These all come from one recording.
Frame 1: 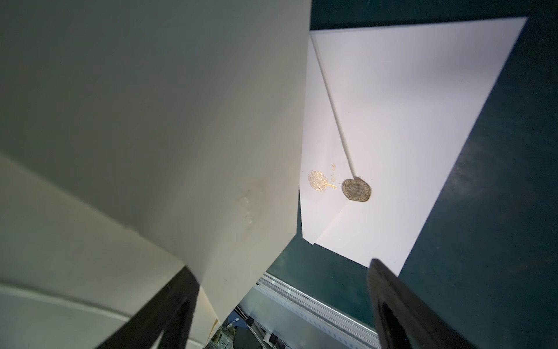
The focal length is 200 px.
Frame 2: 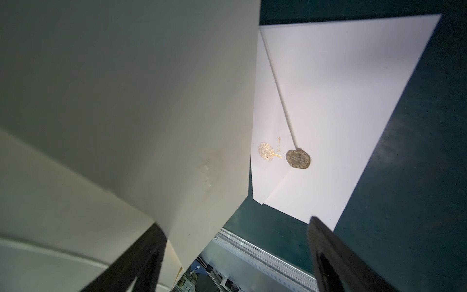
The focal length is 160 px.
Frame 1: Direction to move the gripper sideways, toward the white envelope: right.
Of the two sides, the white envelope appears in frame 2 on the right.
